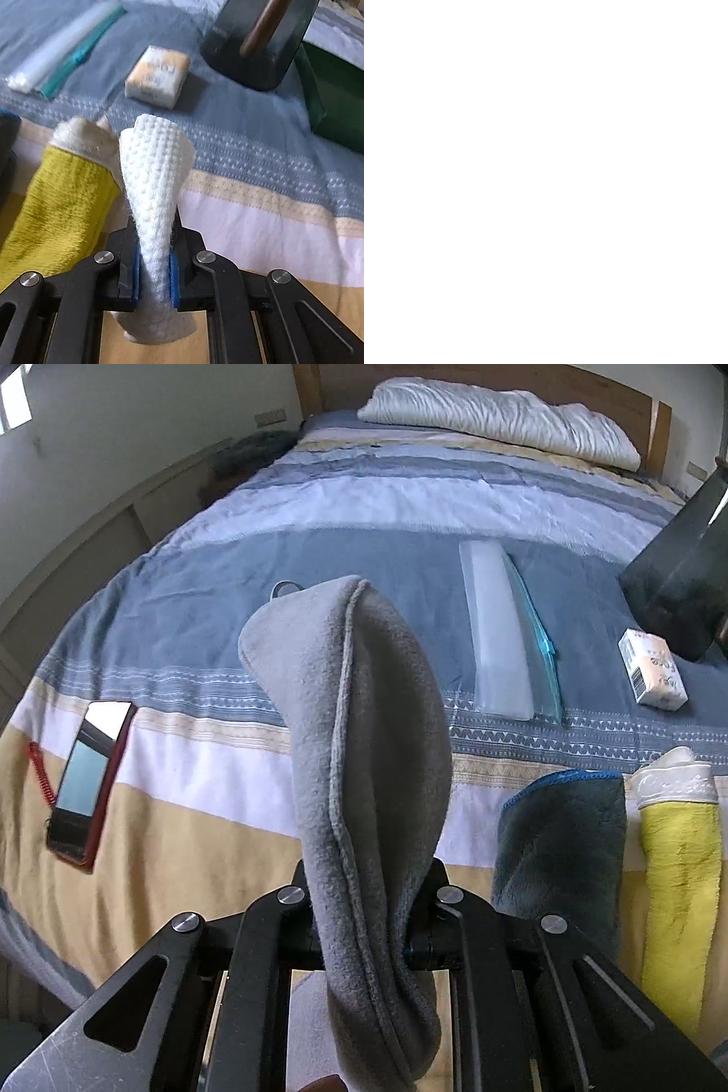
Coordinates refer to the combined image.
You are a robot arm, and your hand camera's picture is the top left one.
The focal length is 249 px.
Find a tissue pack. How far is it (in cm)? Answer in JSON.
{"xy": [159, 76], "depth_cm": 24.6}
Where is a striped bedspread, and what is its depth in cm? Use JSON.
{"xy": [267, 205], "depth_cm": 19.4}
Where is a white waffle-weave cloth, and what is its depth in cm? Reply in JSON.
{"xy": [155, 179], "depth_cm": 10.3}
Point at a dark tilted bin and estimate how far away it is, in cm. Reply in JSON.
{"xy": [271, 9], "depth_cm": 18.6}
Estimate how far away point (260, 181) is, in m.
0.21
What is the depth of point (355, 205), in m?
0.20
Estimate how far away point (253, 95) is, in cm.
28.4
